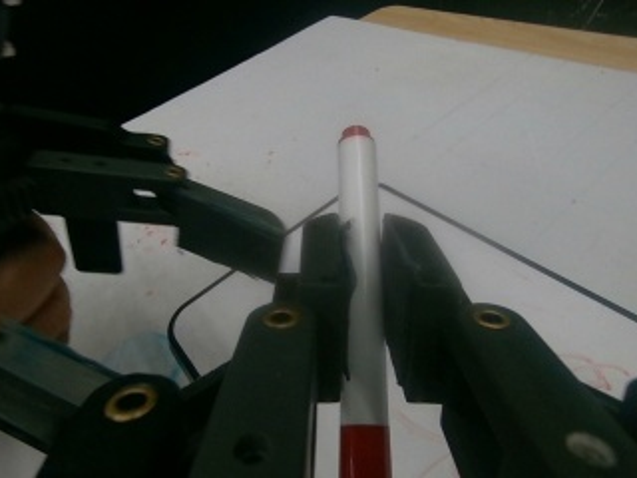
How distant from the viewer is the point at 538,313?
196 millimetres

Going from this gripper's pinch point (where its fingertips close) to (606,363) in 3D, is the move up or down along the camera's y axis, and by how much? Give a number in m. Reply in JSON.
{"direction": "down", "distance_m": 0.045}

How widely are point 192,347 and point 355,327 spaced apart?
15.6 cm

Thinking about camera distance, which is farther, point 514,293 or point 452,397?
point 514,293

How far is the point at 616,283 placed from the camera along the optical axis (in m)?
0.201

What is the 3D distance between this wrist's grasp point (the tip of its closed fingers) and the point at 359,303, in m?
0.019

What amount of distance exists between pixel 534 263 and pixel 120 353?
0.225m

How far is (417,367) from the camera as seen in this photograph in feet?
0.256

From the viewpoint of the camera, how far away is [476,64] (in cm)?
38.2

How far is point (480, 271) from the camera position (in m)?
0.220

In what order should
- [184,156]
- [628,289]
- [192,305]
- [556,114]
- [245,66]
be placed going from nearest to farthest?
[628,289] < [192,305] < [556,114] < [184,156] < [245,66]

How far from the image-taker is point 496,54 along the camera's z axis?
388 millimetres

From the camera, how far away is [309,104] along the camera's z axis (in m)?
0.396

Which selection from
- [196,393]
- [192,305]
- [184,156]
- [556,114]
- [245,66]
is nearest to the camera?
[196,393]

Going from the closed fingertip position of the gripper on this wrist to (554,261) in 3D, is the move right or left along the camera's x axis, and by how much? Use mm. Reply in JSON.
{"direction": "right", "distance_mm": 109}

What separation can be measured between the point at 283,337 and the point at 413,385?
29 millimetres

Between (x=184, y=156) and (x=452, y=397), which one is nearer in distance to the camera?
(x=452, y=397)

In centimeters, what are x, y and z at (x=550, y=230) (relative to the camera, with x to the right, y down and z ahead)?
(12.6, -0.5, 23.2)

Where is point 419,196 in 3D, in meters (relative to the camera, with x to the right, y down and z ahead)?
(0.064, -0.027, 0.274)

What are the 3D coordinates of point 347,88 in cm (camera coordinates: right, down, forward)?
(2.7, -14.0, 40.3)

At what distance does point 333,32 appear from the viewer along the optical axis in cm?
51.2

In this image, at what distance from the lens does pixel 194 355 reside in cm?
22.4

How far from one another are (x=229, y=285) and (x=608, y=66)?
1.175 ft

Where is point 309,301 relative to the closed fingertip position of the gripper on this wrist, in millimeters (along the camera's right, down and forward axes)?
(-12, 5, -36)

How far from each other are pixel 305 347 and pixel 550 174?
0.252 meters

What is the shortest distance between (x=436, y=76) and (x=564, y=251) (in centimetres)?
22.2

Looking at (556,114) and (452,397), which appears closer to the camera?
(452,397)
